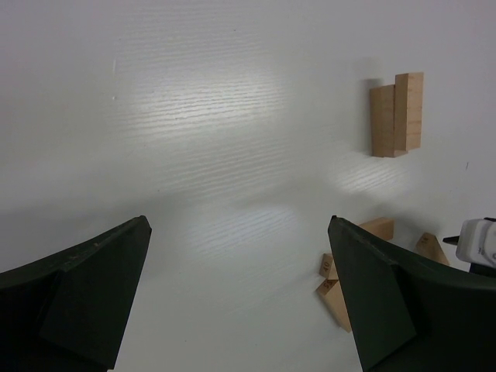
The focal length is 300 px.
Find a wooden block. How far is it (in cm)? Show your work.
Position in the image: (408, 91)
Edge pixels: (406, 150), (409, 73)
Size in the image = √((409 − 406)² + (150 − 73)²) = 77 px
True size ≈ 7.4 cm
Distance = focal length × true size / size in the image = 300 × 7.4 / 77 = 28.8 cm
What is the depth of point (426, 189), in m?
0.405
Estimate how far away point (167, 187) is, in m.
0.234
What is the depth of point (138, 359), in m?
0.247
